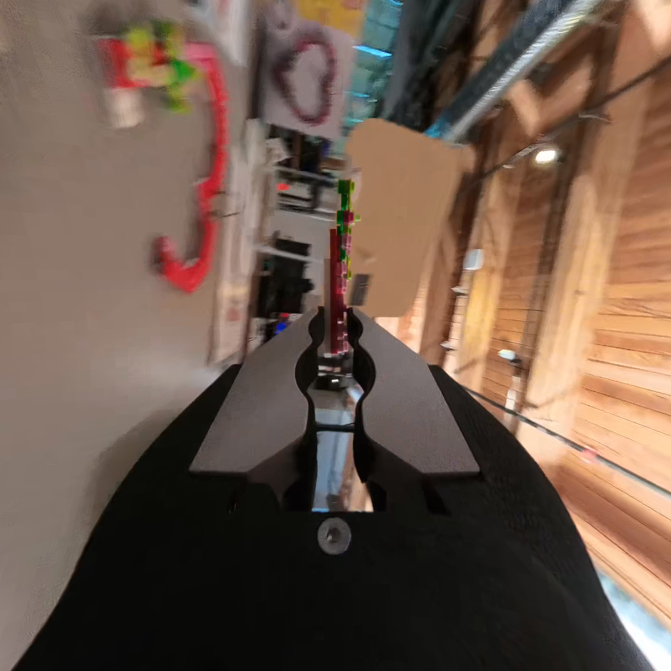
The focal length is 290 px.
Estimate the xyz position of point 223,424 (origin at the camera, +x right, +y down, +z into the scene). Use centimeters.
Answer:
(-2.9, 2.3, 7.5)

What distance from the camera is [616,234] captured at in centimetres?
238.7

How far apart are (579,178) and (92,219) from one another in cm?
334.3

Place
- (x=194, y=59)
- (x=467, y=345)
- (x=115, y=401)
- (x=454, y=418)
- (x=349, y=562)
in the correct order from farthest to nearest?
1. (x=467, y=345)
2. (x=194, y=59)
3. (x=115, y=401)
4. (x=454, y=418)
5. (x=349, y=562)

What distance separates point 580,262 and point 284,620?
10.346 feet

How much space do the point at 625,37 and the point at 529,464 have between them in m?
3.83

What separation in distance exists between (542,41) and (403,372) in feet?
12.82

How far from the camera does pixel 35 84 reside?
9.9 cm

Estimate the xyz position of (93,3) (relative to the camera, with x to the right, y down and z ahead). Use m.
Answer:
(-0.099, -0.136, 0.119)

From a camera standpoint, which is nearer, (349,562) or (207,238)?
(349,562)

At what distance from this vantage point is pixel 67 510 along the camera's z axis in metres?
0.14

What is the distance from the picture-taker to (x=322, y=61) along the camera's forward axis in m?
0.44

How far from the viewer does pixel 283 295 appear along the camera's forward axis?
3536mm

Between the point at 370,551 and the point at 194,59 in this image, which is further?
the point at 194,59

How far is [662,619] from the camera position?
4.344 ft

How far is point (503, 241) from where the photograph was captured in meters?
3.59

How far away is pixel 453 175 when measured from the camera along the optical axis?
0.55 meters
